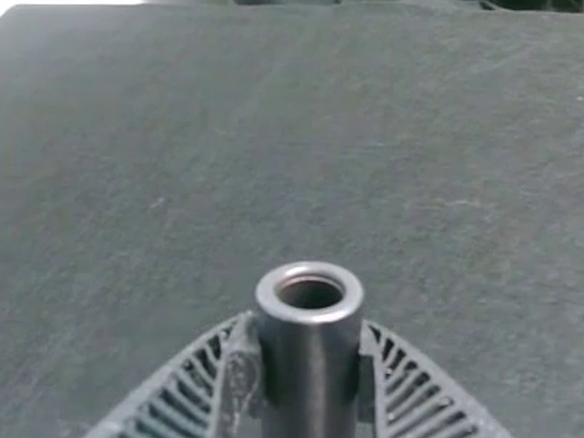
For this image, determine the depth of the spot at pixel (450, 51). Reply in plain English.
Around 40.2 centimetres.
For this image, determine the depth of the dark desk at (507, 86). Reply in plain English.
Around 36.4 centimetres.
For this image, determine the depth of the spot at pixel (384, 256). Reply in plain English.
Around 29.8 centimetres.
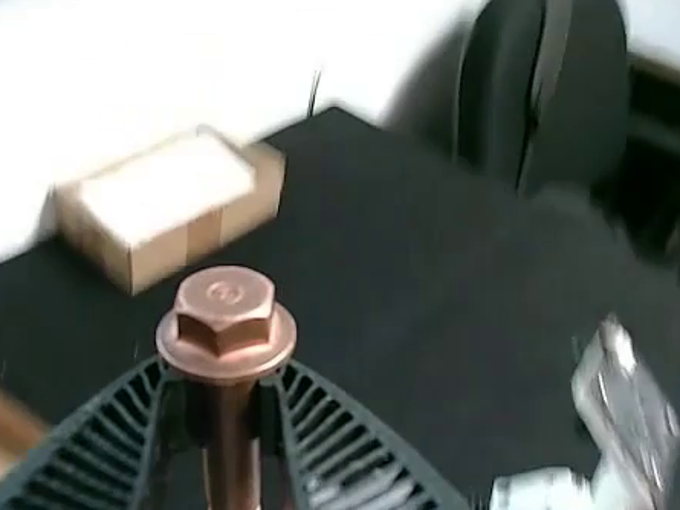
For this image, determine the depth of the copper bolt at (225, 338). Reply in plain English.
Around 11.2 centimetres.
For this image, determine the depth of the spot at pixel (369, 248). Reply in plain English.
Around 72.1 centimetres.
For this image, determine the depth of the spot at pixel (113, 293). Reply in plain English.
Around 60.2 centimetres.
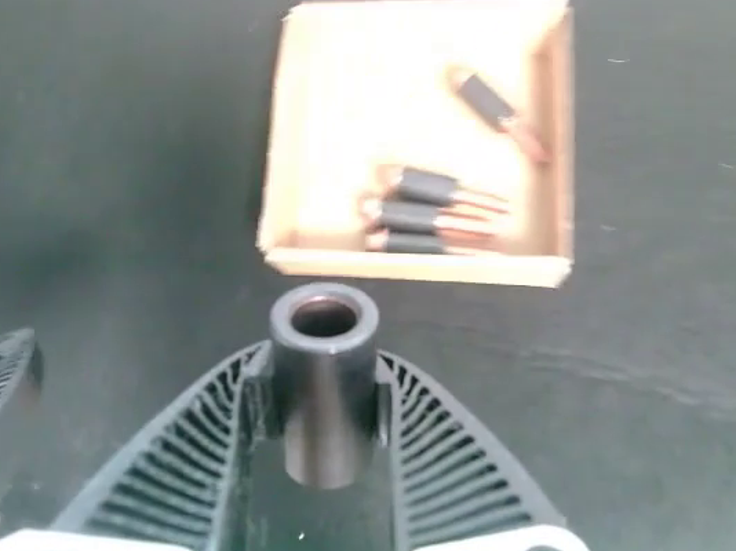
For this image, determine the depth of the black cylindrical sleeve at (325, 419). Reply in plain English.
Around 12.4 centimetres.
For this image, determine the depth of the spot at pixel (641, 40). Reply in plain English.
Around 37.5 centimetres.
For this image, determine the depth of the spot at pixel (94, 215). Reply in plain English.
Around 40.2 centimetres.
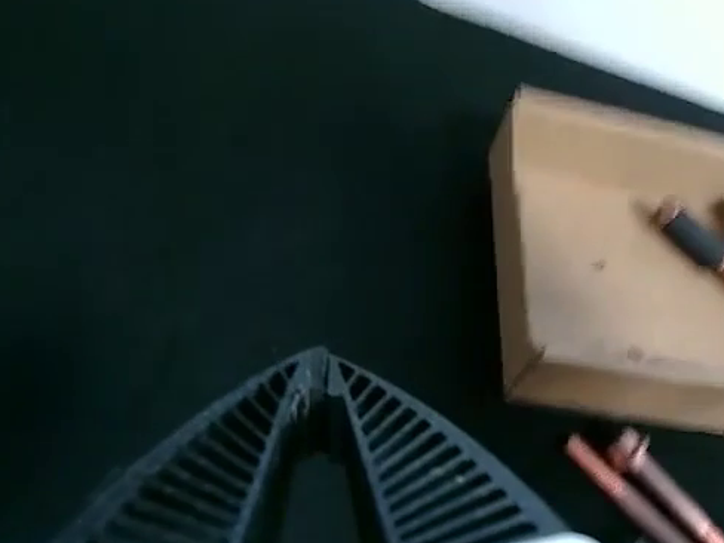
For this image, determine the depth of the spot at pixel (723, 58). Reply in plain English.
Around 42.0 centimetres.
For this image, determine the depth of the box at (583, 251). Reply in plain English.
Around 32.4 centimetres.
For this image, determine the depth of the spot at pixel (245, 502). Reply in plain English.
Around 9.1 centimetres.
